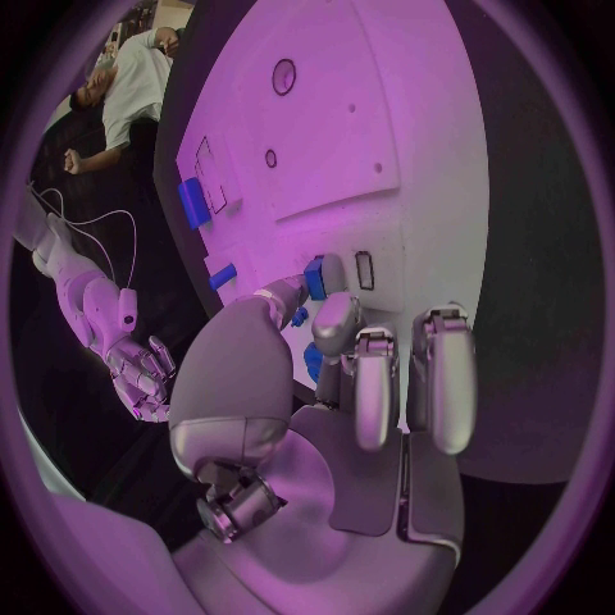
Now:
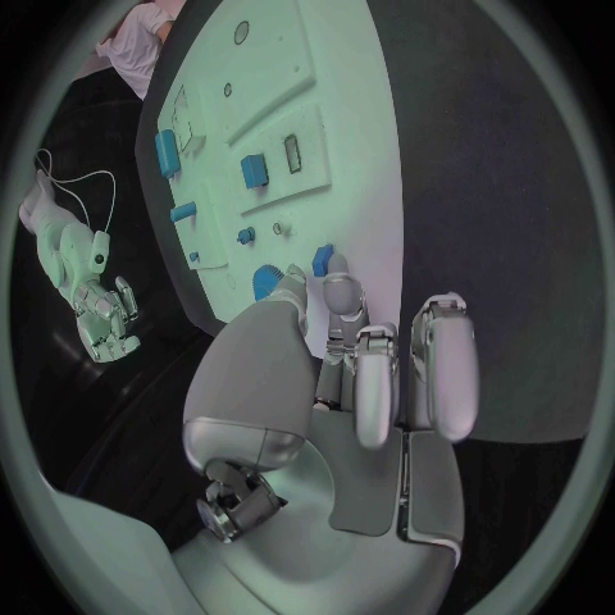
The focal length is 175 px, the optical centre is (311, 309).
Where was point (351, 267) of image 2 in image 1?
hidden
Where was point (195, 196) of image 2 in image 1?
[233, 258]
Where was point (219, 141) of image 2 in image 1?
[263, 213]
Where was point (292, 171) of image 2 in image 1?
[362, 286]
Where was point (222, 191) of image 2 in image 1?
[268, 265]
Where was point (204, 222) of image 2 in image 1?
[246, 286]
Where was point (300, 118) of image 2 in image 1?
[378, 234]
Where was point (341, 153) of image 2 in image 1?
[419, 282]
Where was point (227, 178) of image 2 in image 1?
[275, 256]
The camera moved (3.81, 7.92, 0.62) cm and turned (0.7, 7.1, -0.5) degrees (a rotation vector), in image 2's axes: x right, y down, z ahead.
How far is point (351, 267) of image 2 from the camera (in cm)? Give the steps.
Match in image 1: hidden, so can't triangulate
Depth ≈ 14.9 cm
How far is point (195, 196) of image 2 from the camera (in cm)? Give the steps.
Match in image 1: (233, 258)
Lens distortion: too large to triangulate
Depth ≈ 20.3 cm
